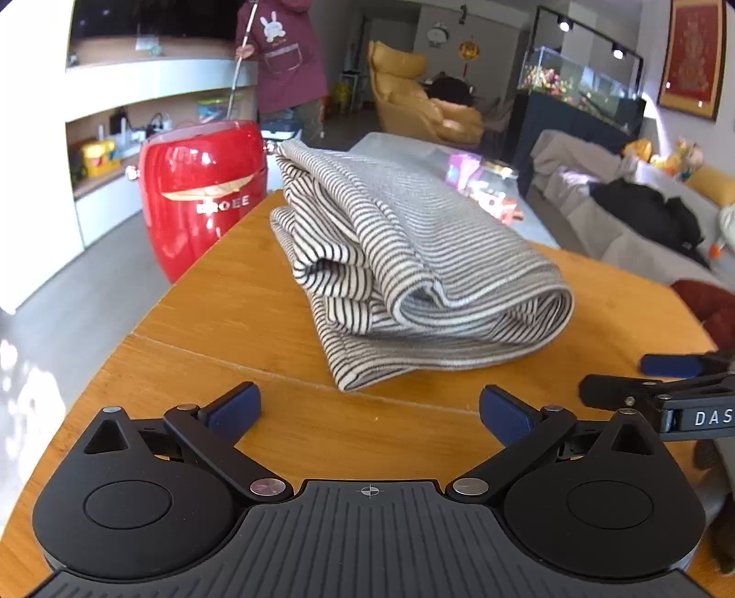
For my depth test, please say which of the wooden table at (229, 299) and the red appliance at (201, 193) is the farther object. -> red appliance
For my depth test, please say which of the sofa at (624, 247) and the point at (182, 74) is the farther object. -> point at (182, 74)
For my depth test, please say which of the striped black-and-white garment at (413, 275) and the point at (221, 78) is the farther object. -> point at (221, 78)
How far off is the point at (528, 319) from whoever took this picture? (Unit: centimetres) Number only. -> 19.2
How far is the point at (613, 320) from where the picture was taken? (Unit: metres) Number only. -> 0.272
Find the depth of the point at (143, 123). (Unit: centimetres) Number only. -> 148.3
